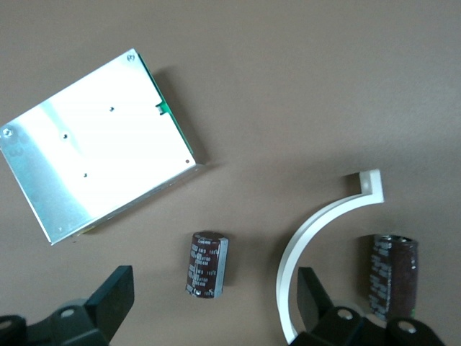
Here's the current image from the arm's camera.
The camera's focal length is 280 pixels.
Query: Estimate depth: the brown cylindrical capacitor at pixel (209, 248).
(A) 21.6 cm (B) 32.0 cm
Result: A
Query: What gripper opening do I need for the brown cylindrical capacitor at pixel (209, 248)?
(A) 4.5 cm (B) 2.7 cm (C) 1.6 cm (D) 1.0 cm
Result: B
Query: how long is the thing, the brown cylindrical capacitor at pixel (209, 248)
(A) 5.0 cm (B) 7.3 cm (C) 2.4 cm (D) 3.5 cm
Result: A
